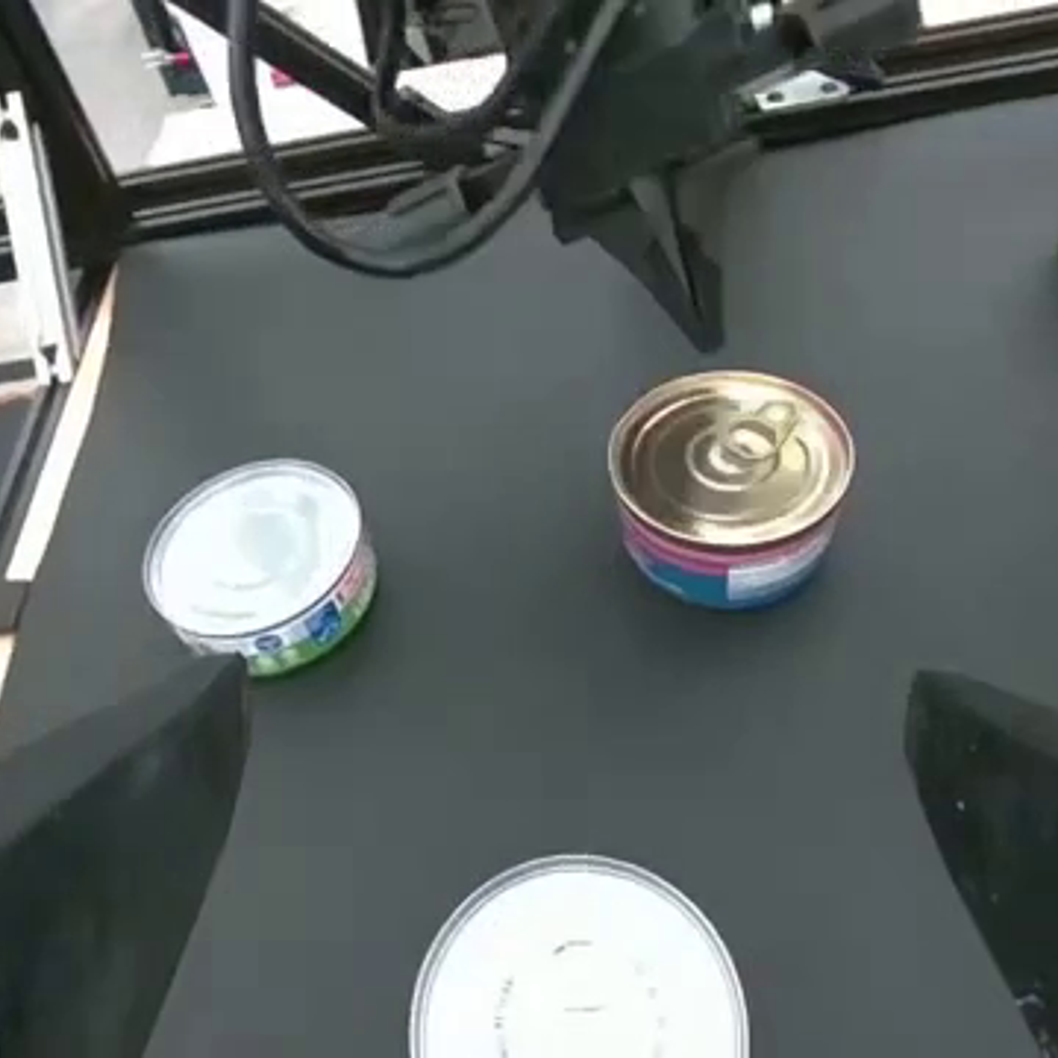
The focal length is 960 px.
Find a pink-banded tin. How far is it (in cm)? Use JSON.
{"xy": [736, 489], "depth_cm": 33.2}
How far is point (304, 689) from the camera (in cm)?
35.6
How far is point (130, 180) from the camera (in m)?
0.601
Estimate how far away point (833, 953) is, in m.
0.271
